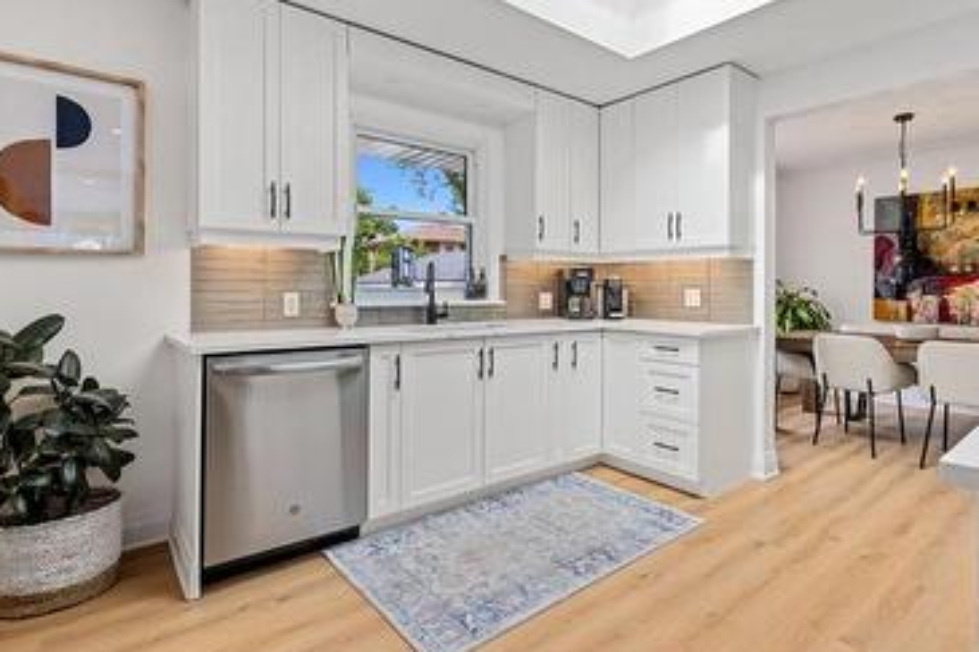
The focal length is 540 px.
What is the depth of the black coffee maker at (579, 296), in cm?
381.4
